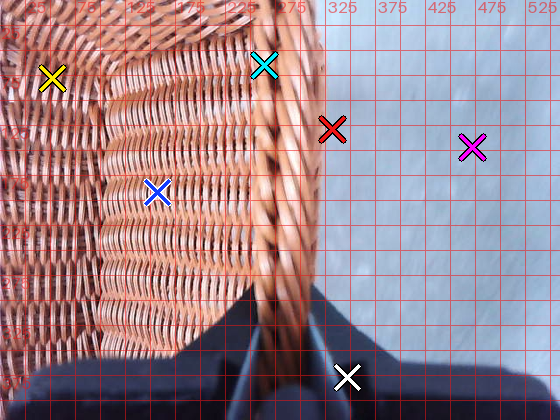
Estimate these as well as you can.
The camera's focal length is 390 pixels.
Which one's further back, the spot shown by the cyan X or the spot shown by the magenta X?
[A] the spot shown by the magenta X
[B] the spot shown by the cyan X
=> A
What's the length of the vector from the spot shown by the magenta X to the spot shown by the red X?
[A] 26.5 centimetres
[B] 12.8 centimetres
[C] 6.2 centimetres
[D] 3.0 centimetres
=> B
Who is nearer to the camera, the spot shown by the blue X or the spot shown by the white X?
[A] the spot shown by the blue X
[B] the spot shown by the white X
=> B
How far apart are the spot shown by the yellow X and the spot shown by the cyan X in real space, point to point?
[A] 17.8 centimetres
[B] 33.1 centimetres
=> A
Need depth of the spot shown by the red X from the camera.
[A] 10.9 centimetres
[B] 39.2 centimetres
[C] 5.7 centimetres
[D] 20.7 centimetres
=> B
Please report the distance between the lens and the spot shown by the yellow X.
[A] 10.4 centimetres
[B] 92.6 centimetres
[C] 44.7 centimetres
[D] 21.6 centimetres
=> D
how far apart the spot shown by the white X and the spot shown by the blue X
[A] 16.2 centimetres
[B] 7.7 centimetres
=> A
